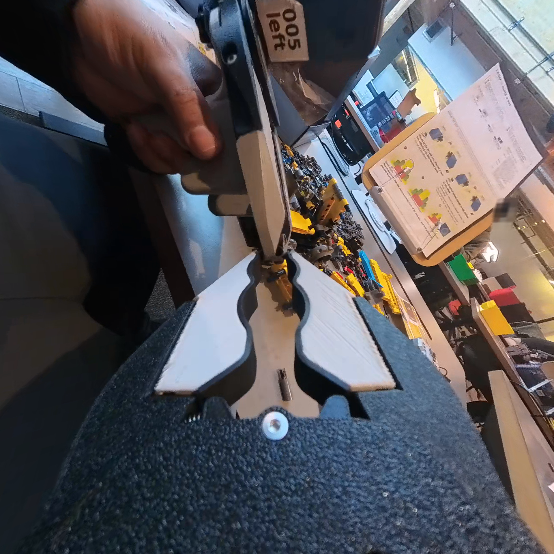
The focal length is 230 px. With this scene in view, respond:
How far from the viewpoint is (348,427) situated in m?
0.051

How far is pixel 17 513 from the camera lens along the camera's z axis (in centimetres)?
13.0

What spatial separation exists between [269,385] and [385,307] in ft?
1.142

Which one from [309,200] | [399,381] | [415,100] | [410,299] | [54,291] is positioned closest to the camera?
[399,381]

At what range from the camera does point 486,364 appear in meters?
1.642

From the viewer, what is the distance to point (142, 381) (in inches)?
2.54

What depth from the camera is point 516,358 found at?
1727 millimetres

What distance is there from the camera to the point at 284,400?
0.609 feet

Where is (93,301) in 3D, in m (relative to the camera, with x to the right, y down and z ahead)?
(-0.191, 0.026, 0.242)

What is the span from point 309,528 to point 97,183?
355 millimetres

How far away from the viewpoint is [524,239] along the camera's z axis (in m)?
4.861

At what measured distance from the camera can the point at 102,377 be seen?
19.2 centimetres

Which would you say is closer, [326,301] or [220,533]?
[220,533]

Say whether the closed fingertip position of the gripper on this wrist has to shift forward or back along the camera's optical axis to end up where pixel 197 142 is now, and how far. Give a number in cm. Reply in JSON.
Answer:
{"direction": "back", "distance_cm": 2.2}

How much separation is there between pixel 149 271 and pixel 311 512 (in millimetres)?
327

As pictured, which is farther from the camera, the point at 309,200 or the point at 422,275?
the point at 422,275

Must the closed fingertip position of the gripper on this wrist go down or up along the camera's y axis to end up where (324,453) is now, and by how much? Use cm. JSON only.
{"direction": "down", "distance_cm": 5.0}

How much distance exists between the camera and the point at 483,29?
479.4 centimetres

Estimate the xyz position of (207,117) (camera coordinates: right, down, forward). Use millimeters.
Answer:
(-40, -91, 132)

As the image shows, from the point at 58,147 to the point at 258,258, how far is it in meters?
0.300

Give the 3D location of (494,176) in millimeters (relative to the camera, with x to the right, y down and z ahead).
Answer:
(563, -260, 603)

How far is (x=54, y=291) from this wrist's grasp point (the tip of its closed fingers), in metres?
0.198

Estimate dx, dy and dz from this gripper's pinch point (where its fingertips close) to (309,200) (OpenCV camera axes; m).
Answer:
(0.039, -0.075, 0.118)

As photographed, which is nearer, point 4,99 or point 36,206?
point 36,206

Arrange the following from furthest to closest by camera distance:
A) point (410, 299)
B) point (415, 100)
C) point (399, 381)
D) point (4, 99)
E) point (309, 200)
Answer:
point (415, 100) > point (4, 99) > point (410, 299) > point (309, 200) > point (399, 381)

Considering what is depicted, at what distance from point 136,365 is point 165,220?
0.148m

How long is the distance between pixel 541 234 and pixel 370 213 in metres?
6.552
